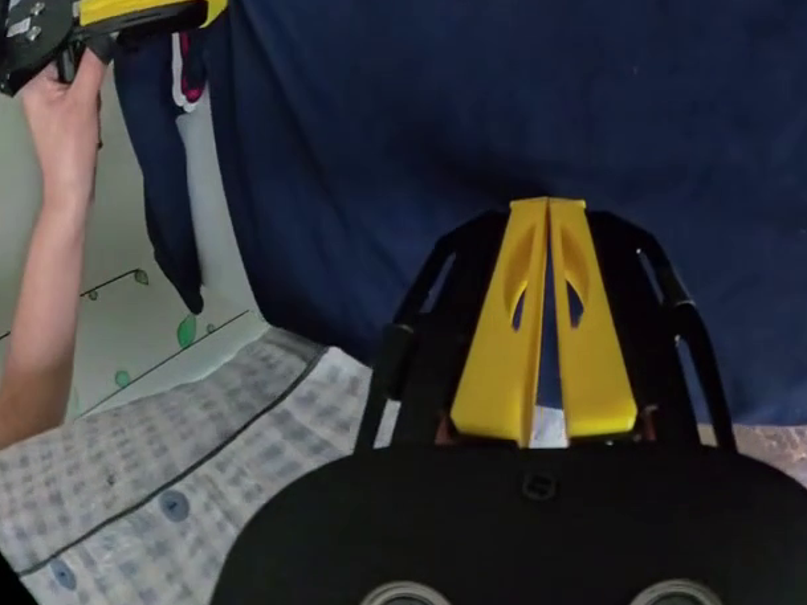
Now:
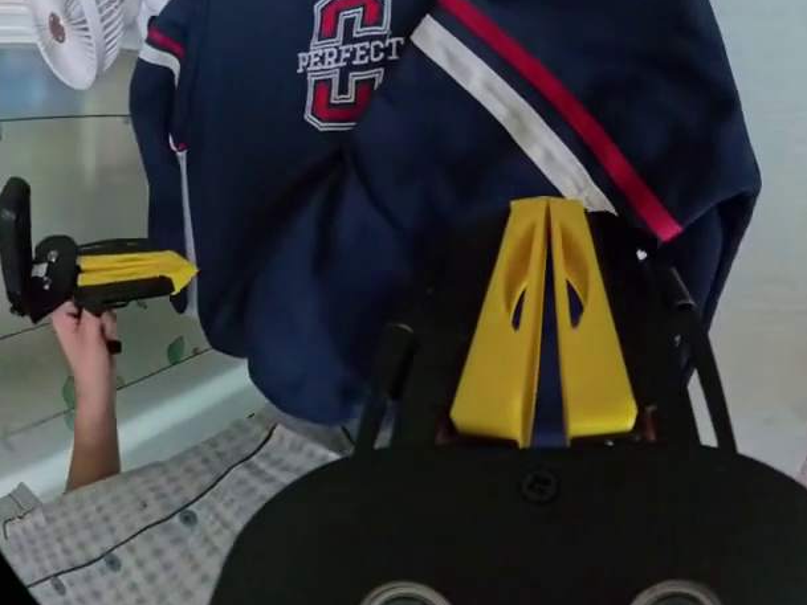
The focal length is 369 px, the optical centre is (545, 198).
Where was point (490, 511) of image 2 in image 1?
on the gripper
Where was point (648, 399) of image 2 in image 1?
on the gripper
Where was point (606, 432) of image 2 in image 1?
on the gripper
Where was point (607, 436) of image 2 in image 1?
on the gripper
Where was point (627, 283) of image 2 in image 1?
on the gripper
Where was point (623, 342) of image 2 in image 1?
on the gripper
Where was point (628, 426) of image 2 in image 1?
on the gripper
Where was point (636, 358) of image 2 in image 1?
on the gripper
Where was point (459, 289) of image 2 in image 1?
on the gripper
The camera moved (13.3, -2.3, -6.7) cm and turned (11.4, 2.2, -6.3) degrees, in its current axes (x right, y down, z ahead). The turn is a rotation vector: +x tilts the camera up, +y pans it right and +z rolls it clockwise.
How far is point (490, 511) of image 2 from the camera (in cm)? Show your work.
Same point in image 1: it moves with the camera, so can't triangulate
Estimated depth ~ 4.1 cm
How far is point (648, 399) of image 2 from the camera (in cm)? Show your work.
Same point in image 1: it moves with the camera, so can't triangulate
Estimated depth ~ 6.1 cm
